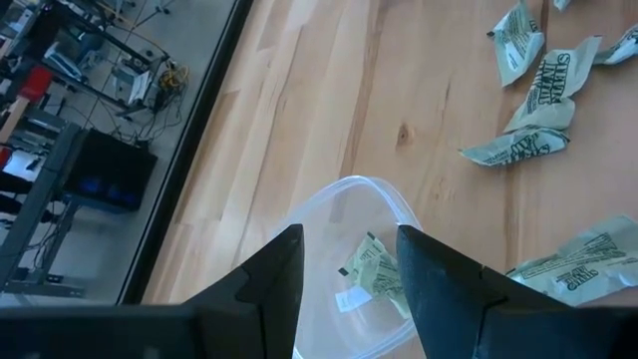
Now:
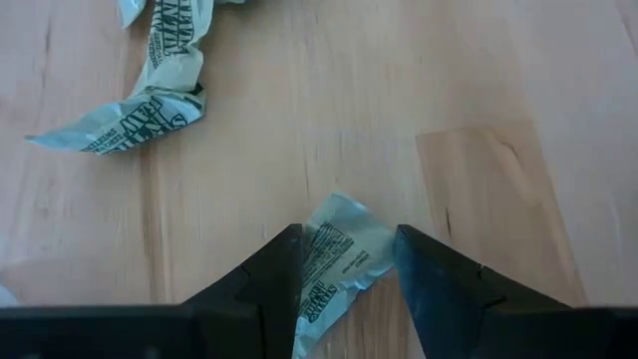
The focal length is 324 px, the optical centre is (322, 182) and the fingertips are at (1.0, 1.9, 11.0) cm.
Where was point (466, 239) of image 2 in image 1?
out of view
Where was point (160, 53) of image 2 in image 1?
[536, 102]
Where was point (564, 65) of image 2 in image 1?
out of view
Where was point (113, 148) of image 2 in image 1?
[499, 162]
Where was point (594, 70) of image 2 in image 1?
out of view
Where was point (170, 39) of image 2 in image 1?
[545, 92]
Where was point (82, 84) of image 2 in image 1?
[468, 120]
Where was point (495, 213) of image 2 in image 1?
out of view
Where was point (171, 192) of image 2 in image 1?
[529, 199]
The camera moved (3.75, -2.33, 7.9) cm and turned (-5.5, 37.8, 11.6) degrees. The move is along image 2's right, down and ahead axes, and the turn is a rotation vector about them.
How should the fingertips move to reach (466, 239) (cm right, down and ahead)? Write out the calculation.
In image 1: out of view, so can't triangulate
Depth by eye: about 11.0 cm
Right of the camera = (x - centre x) * depth / focal length = (466 - 322) * 11.0 / 324 = 4.9 cm
Down from the camera = (y - centre y) * depth / focal length = (239 - 182) * 11.0 / 324 = 1.9 cm
Offset = (right, down, depth) - fingertips = (4.9, 1.9, 11.0) - (1.0, 1.9, 11.0) = (3.9, 0.0, 0.0) cm
Between the fingers? maybe
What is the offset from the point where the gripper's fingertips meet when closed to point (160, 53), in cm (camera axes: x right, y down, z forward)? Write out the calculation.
In image 1: (536, 102)
Lens distortion: small
Without the rotation = (536, 102) rotated by (5.5, -37.8, -11.6) degrees = (281, 66)
Parallax in x = 281 - 160 = 121 px
Pixels from centre = 281 - 322 = -41 px
Depth = (focal length * move right - pixels from centre * move ahead) / parallax = (324 * 3.75 - (-41) * 7.9) / 121 = (1215 - (-323.9)) / 121 = 1538.9 / 121 = 12.7 cm
Right of the camera = (x - centre x) * depth / focal length = (160 - 322) * 12.7 / 324 = -6.4 cm
Down from the camera = (y - centre y) * depth / focal length = (53 - 182) * 12.7 / 324 = -5.1 cm
Offset = (right, down, depth) - fingertips = (-6.4, -5.1, 12.7) - (1.0, 1.9, 11.0) = (-7.4, -7.0, 1.7) cm
Between the fingers? no
